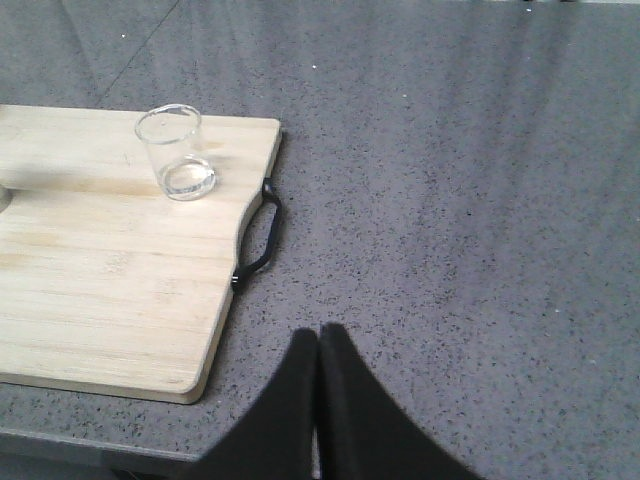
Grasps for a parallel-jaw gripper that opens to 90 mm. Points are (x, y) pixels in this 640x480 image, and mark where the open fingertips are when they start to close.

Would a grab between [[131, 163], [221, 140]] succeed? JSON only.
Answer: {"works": true}

